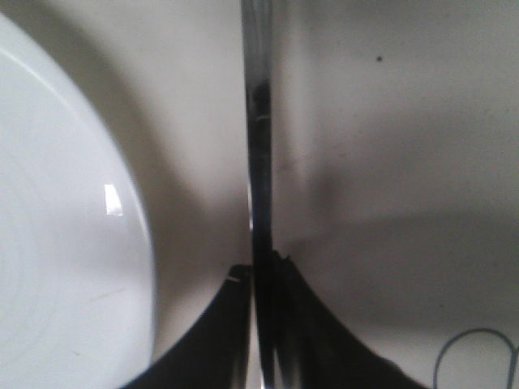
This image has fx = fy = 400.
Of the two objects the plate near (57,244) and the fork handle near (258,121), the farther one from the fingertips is the plate.
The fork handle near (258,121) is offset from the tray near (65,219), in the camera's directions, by 6.4 cm right, 3.0 cm up and 1.1 cm back.
